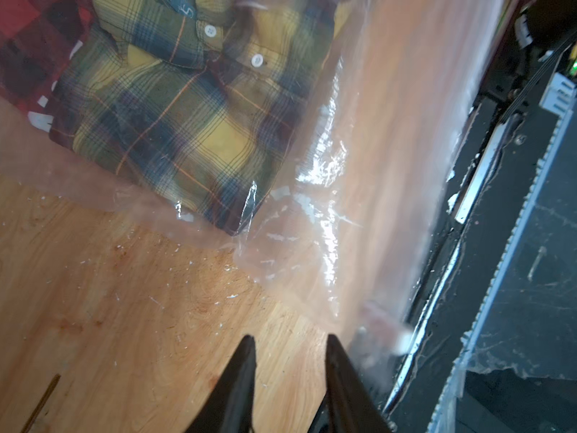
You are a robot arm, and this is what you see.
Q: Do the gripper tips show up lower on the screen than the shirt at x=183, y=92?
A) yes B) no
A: A)
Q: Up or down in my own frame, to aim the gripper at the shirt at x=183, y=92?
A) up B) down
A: A)
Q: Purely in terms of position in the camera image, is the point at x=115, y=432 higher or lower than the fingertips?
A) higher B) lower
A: B)
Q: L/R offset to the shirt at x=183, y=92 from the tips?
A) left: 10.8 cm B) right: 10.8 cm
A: A)
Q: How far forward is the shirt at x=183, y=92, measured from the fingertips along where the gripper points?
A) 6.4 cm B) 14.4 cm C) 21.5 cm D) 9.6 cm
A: C)
